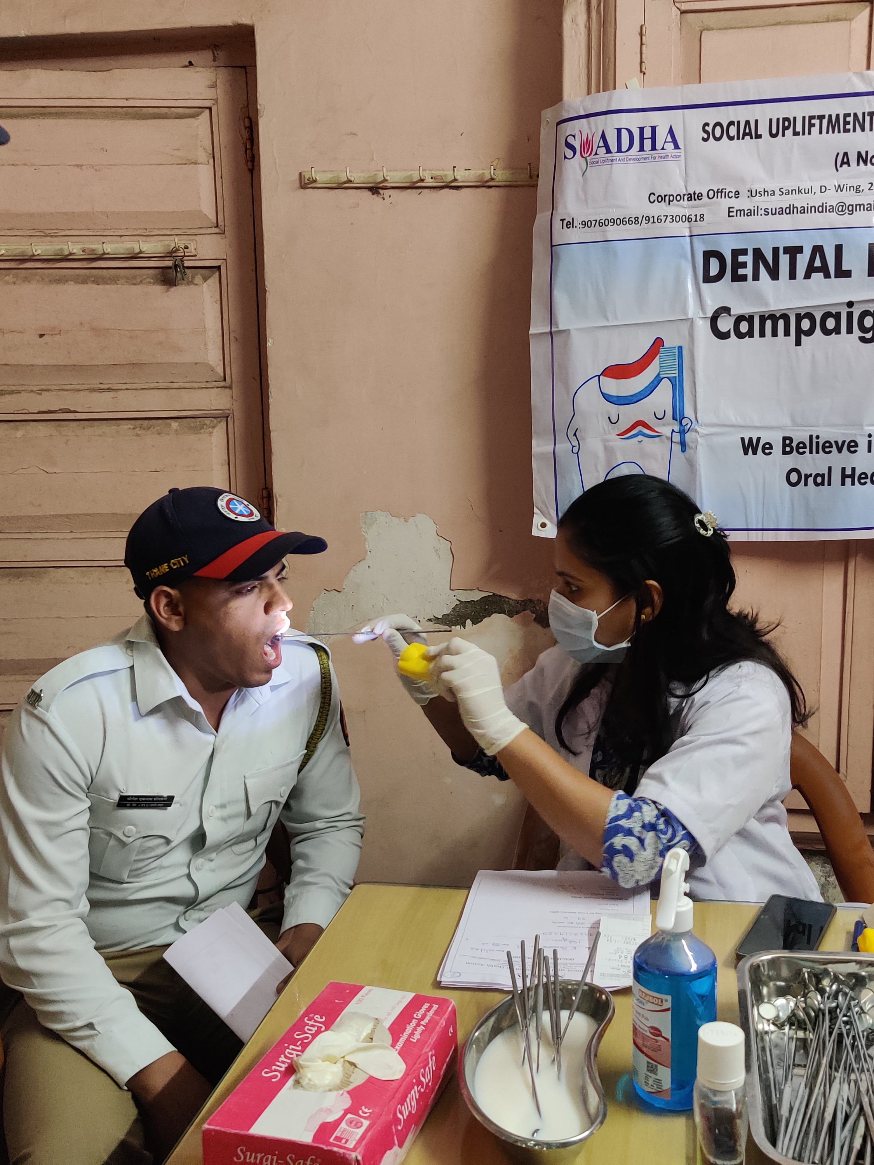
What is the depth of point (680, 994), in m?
0.985
